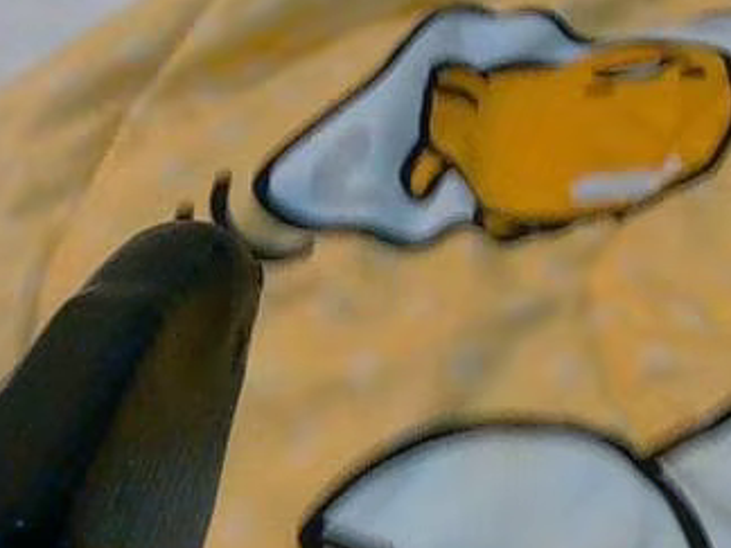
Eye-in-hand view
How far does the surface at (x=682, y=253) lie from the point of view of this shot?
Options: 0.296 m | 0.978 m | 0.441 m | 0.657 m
0.296 m
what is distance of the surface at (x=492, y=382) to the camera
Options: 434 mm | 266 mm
266 mm
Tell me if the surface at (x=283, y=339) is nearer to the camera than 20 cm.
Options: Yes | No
No
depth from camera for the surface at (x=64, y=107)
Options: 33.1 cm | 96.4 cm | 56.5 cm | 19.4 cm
33.1 cm
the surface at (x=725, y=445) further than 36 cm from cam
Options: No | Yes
No
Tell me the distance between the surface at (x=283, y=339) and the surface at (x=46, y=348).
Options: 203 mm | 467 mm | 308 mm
203 mm
